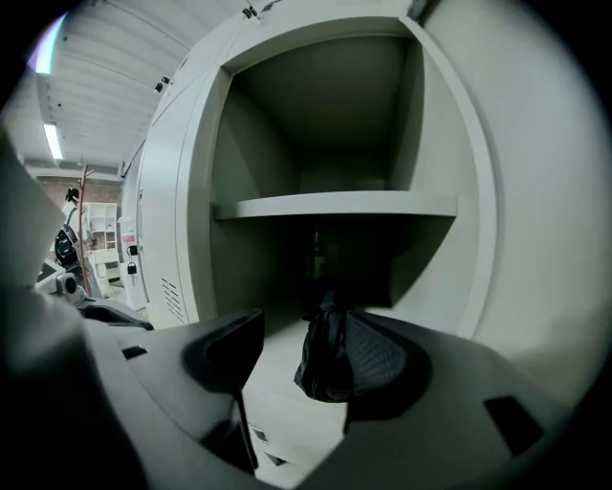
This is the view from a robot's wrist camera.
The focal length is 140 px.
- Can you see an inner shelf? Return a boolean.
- True
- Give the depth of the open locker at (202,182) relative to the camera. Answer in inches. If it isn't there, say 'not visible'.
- About 5.3 inches
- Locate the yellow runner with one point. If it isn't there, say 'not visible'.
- not visible
